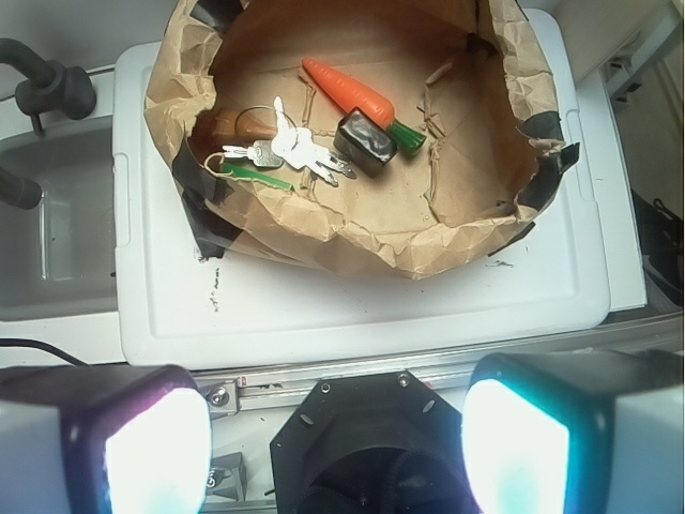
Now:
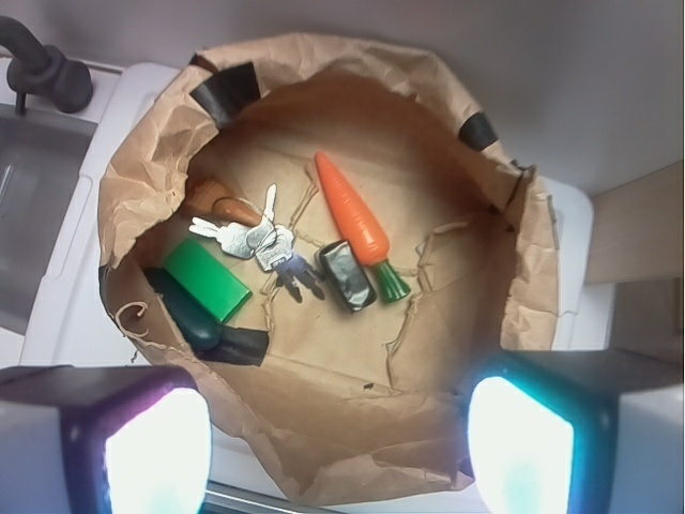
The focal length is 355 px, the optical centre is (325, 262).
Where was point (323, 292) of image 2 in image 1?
[354, 172]
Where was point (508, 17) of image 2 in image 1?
out of view
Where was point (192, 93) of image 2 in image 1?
[191, 14]
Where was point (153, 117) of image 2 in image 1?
[169, 41]
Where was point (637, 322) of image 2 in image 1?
[634, 102]
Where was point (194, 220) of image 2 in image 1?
[224, 147]
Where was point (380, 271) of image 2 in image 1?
[394, 130]
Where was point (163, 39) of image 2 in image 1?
[141, 16]
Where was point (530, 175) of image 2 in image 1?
out of view
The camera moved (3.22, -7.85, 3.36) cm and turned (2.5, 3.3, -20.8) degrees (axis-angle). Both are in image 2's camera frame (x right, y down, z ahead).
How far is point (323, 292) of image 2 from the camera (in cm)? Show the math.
Same point in image 1: (354, 172)
Lens distortion: small
With the camera's turn undone = (354, 172) rotated by (-2.5, -3.3, 20.8) degrees = (361, 201)
Parallax in y = 201 − 292 = -91 px
Pixels from centre = 201 − 262 = -61 px
Depth = (focal length × move down − pixels from centre × move ahead) ÷ parallax = (355 × (-7.85) − (-61) × 3.36) ÷ (-91) = (-2786.75 − (-204.96)) ÷ (-91) = -2581.79 ÷ (-91) = 28.4 cm
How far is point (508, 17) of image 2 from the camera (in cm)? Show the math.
Same point in image 1: out of view, so can't triangulate
Depth ≈ 16.9 cm
